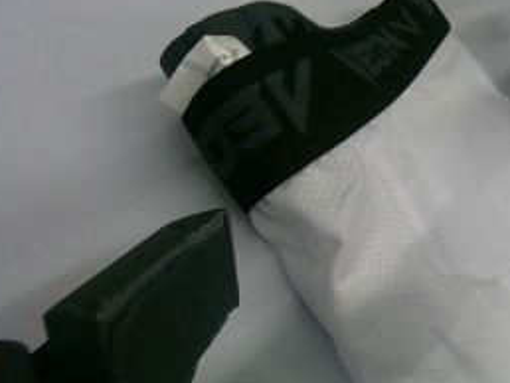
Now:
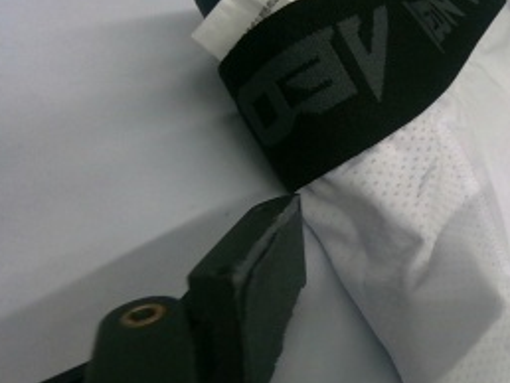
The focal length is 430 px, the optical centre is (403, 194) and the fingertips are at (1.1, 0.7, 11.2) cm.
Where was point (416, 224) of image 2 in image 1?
[335, 229]
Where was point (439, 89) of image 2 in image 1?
[366, 118]
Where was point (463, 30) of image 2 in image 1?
[405, 61]
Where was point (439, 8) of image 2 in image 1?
[383, 45]
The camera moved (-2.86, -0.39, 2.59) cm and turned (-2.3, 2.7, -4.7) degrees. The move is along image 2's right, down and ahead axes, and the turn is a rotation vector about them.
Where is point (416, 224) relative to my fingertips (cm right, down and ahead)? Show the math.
In image 1: (335, 229)
Lens distortion: small
Corrected for the turn = (335, 229) rotated by (2.3, -2.7, 4.7) degrees = (312, 205)
Disparity in x = 312 - 416 = -104 px
Pixels from centre = 312 - 403 = -91 px
Depth = (focal length · move right - pixels from centre · move ahead) / disparity = (430 · (-2.86) - (-91) · 2.59) / (-104) = (-1229.8 - (-235.69)) / (-104) = -994.11 / (-104) = 9.6 cm
Right of the camera = (x - centre x) · depth / focal length = (416 - 403) · 9.6 / 430 = 0.3 cm
Down from the camera = (y - centre y) · depth / focal length = (224 - 194) · 9.6 / 430 = 0.7 cm
Offset = (right, down, depth) - fingertips = (0.3, 0.7, 9.6) - (1.1, 0.7, 11.2) = (-0.8, 0.0, -1.6) cm
Between the fingers? yes
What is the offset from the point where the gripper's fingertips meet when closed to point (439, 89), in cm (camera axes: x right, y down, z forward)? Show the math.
In image 1: (366, 118)
Lens distortion: small
Corrected for the turn = (366, 118) rotated by (2.3, -2.7, 4.7) degrees = (352, 96)
Disparity in x = 352 - 439 = -87 px
Pixels from centre = 352 - 403 = -51 px
Depth = (focal length · move right - pixels from centre · move ahead) / disparity = (430 · (-2.86) - (-51) · 2.59) / (-87) = (-1229.8 - (-132.09)) / (-87) = -1097.71 / (-87) = 12.6 cm
Right of the camera = (x - centre x) · depth / focal length = (439 - 403) · 12.6 / 430 = 1.1 cm
Down from the camera = (y - centre y) · depth / focal length = (89 - 194) · 12.6 / 430 = -3.1 cm
Offset = (right, down, depth) - fingertips = (1.1, -3.1, 12.6) - (1.1, 0.7, 11.2) = (0.0, -3.8, 1.4) cm
Between the fingers? no
